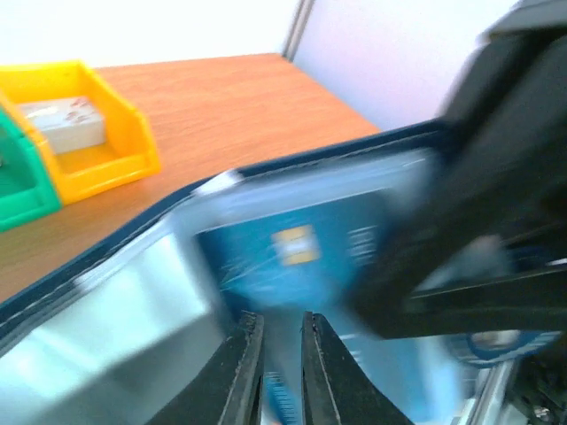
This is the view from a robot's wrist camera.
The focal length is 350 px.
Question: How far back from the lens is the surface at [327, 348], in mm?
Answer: 72 millimeters

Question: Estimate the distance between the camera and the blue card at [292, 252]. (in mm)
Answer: 90 millimeters

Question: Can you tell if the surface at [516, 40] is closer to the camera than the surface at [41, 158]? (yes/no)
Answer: Yes

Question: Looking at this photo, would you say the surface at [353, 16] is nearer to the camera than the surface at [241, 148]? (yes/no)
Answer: No

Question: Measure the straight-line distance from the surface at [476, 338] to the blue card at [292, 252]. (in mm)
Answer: 57 millimeters

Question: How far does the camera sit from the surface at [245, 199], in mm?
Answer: 87 millimeters

